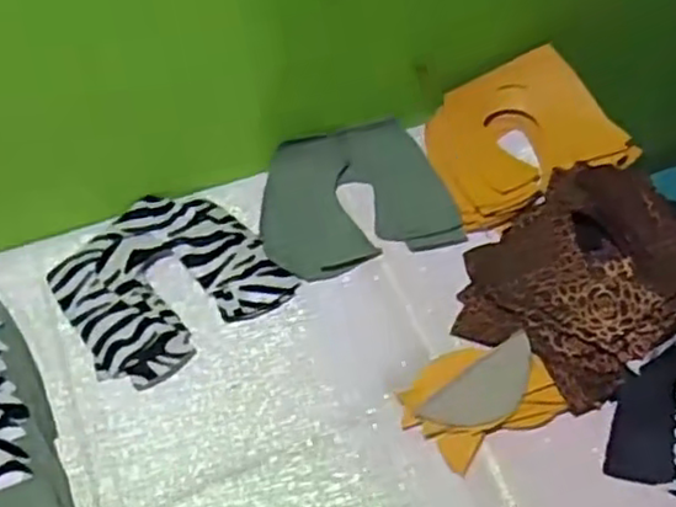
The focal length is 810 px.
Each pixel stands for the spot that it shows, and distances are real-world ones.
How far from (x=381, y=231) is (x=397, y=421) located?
18.2 centimetres

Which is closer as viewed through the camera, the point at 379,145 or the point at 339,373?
the point at 339,373

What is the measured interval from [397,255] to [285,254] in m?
0.096

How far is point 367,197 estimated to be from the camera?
727 mm

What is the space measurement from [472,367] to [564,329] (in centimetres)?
7.6

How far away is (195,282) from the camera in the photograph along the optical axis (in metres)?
0.674

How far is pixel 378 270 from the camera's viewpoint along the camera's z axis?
0.684m

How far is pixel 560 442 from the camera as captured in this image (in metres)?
0.587

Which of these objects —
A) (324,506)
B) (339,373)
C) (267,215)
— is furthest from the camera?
(267,215)

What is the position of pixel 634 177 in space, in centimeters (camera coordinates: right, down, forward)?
(24.6, -6.3, 66.5)

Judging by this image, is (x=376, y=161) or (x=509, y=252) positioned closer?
(x=509, y=252)

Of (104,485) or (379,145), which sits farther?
(379,145)

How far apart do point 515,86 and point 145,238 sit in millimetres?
362

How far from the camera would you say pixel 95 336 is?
0.652 m

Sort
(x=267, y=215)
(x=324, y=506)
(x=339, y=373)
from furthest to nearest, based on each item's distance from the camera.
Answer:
(x=267, y=215) → (x=339, y=373) → (x=324, y=506)

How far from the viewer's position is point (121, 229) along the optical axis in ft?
2.305

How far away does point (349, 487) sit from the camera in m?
0.579

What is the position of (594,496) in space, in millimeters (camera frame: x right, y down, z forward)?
(181, 172, 566)

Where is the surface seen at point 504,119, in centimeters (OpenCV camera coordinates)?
(15.4, -12.3, 74.5)

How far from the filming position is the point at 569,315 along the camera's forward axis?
607 mm

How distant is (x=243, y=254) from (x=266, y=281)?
33mm

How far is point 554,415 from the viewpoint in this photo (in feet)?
1.940

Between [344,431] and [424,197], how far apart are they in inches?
9.00
